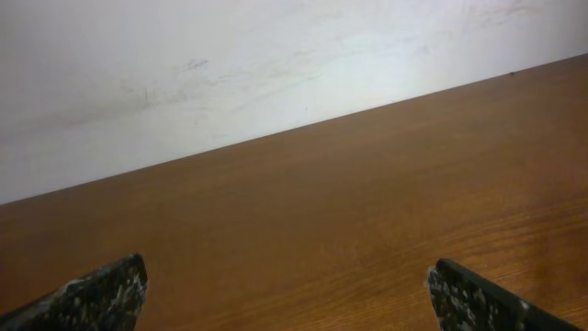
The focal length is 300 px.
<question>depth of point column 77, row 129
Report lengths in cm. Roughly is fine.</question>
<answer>Looks like 56 cm.</answer>
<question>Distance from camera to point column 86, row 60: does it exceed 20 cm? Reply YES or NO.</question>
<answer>YES.</answer>
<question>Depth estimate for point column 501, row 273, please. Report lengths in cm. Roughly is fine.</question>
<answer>It's roughly 27 cm from the lens.</answer>
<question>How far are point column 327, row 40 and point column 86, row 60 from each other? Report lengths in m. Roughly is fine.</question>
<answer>Around 0.43 m.</answer>
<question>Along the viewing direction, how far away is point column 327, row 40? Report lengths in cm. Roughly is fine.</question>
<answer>Point column 327, row 40 sits about 57 cm away.</answer>
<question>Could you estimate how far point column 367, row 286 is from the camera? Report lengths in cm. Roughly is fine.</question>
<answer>The depth is 28 cm.</answer>
